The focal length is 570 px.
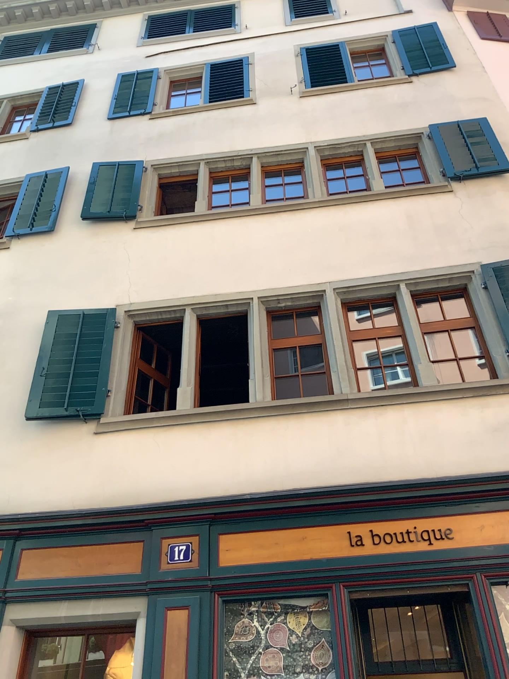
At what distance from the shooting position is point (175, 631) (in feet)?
14.1

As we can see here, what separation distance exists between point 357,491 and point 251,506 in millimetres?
884

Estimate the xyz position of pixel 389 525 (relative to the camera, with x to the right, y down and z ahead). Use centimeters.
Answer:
(106, 148, 449)

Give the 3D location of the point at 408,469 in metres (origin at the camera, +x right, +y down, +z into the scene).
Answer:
(1.27, 1.09, 4.72)

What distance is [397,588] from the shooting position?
14.0 ft

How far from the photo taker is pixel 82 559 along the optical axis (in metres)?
4.74

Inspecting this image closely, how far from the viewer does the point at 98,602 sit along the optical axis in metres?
4.52

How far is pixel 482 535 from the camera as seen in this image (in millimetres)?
4348

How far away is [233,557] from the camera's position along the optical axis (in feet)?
14.9

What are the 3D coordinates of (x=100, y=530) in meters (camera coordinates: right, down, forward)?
(-1.31, 1.63, 4.79)

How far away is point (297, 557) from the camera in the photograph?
446 cm

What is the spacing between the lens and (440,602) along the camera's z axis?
4.20 metres

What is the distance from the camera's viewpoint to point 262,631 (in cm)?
439

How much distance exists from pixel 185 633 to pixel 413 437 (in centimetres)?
243
